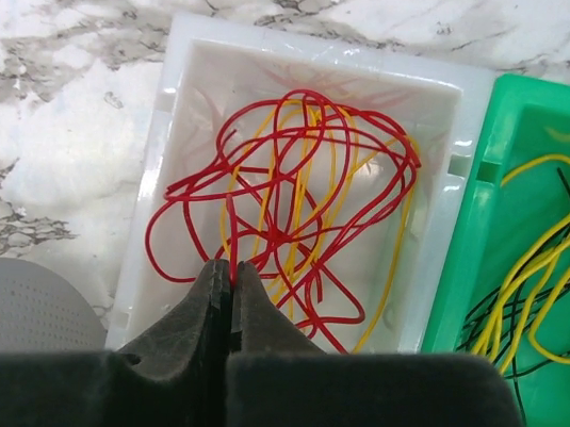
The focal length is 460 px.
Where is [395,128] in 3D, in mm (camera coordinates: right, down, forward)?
(52, -40, 222)

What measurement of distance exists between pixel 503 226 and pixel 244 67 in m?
0.153

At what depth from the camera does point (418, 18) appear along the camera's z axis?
242 mm

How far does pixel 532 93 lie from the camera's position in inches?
6.50

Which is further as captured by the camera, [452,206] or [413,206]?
[413,206]

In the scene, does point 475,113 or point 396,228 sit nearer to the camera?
point 475,113

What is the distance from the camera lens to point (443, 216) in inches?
6.78

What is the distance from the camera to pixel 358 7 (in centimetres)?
24.4

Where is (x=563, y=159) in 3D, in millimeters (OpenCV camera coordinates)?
(132, -26, 229)

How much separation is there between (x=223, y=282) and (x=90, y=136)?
18.2cm

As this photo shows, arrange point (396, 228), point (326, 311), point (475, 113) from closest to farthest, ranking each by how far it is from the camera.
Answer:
1. point (475, 113)
2. point (396, 228)
3. point (326, 311)

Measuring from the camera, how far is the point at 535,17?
0.238 meters

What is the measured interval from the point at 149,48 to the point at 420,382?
0.260 m

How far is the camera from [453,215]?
171 millimetres

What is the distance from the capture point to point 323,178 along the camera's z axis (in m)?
0.242

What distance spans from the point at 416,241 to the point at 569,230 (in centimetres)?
9.5

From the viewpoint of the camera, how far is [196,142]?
20.3 cm

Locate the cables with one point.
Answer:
(296, 183)

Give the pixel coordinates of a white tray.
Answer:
[163, 146]
